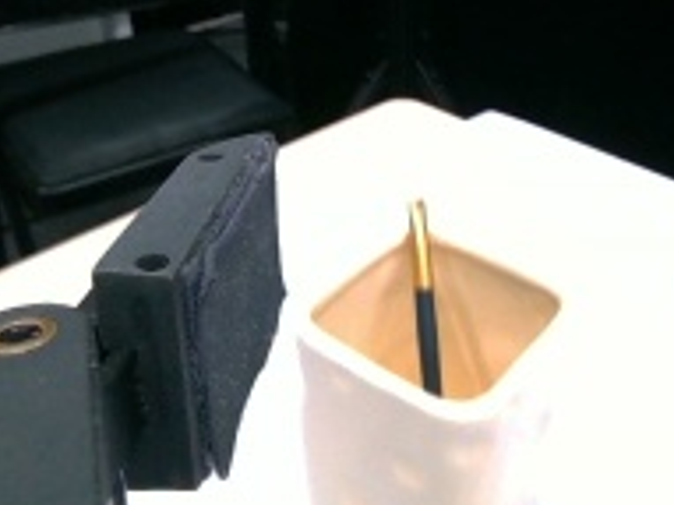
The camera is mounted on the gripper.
Q1. How far does the camera sit from point x=569, y=178? No need to be exact.
A1. 54 centimetres.

Q2. Straight-line distance, point x=425, y=499 to point x=668, y=273? No need to be exact.
A2. 27 centimetres.

Q3. How far are point x=569, y=178 and point x=534, y=51 from each other? No need to be exact.
A3. 87 centimetres.

Q4. How far is point x=668, y=273 from me, looking through this camera? No need to be exact.
A4. 45 centimetres.

Q5. depth from camera for point x=534, y=51
No need to be exact.
A5. 134 centimetres.

Q6. What is the distance between the camera and point x=79, y=104? No need to be exact.
A6. 114 centimetres.

Q7. what depth is point x=425, y=499 at
No need to be exact.
A7. 26 centimetres.

Q8. Let me know the depth of point x=411, y=333. No need to be exact.
A8. 33 centimetres.

